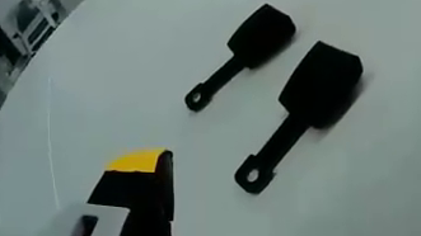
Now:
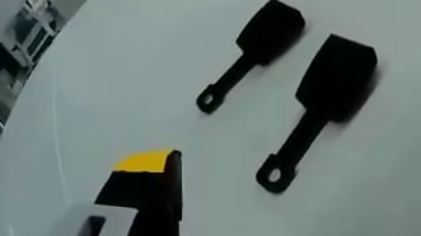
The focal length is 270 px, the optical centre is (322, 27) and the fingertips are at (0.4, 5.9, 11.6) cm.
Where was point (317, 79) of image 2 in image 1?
[300, 85]
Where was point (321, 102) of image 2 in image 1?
[303, 107]
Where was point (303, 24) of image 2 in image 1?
[293, 30]
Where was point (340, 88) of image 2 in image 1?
[323, 95]
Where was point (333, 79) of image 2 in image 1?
[317, 85]
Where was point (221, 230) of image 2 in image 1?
[200, 226]
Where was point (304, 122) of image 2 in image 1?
[286, 125]
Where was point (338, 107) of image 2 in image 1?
[320, 113]
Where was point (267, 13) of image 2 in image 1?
[259, 18]
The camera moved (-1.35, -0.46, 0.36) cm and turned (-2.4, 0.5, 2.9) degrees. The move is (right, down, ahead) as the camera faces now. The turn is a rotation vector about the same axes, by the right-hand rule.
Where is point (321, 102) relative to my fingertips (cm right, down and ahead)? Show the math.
In image 1: (303, 107)
Lens distortion: small
Without the rotation = (303, 107) rotated by (2.4, -0.5, -2.9) degrees = (305, 96)
Disparity in x = 305 - 321 = -16 px
Pixels from centre = 305 - 322 = -17 px
Depth = (focal length * move right - pixels from centre * move ahead) / disparity = (270 * (-1.35) - (-17) * 0.36) / (-16) = (-364.5 - (-6.12)) / (-16) = -358.38 / (-16) = 22.4 cm
Right of the camera = (x - centre x) * depth / focal length = (321 - 322) * 22.4 / 270 = -0.1 cm
Down from the camera = (y - centre y) * depth / focal length = (102 - 27) * 22.4 / 270 = 6.2 cm
Offset = (right, down, depth) - fingertips = (-0.1, 6.2, 22.4) - (0.4, 5.9, 11.6) = (-0.5, 0.3, 10.8) cm
Is that point where the fingertips would close? no
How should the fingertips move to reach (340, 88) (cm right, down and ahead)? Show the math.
In image 1: (323, 95)
Lens distortion: small
Without the rotation = (323, 95) rotated by (2.4, -0.5, -2.9) degrees = (324, 83)
Disparity in x = 324 - 340 = -16 px
Pixels from centre = 324 - 322 = 2 px
Depth = (focal length * move right - pixels from centre * move ahead) / disparity = (270 * (-1.35) - 2 * 0.36) / (-16) = (-364.5 - 0.72) / (-16) = -365.22 / (-16) = 22.8 cm
Right of the camera: about 1.5 cm
Down from the camera: about 5.3 cm
Offset = (right, down, depth) - fingertips = (1.5, 5.3, 22.8) - (0.4, 5.9, 11.6) = (1.1, -0.6, 11.2) cm
Is that point where the fingertips would close? no
